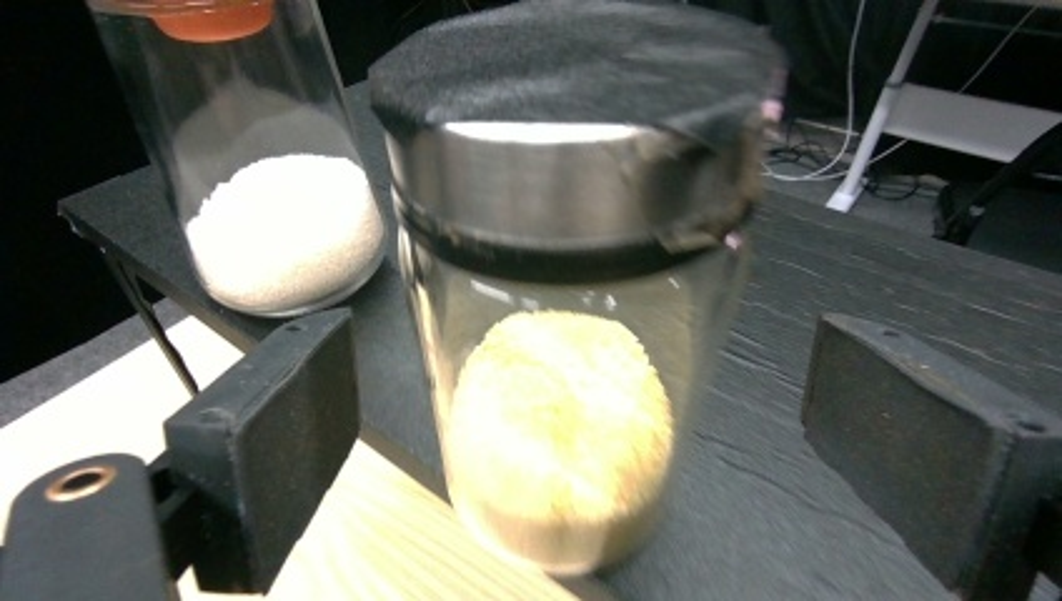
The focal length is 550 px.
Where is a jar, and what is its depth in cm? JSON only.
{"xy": [224, 63], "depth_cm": 13.6}
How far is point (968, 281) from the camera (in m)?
0.202
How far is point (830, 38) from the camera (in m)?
1.765
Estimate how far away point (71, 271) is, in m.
1.094
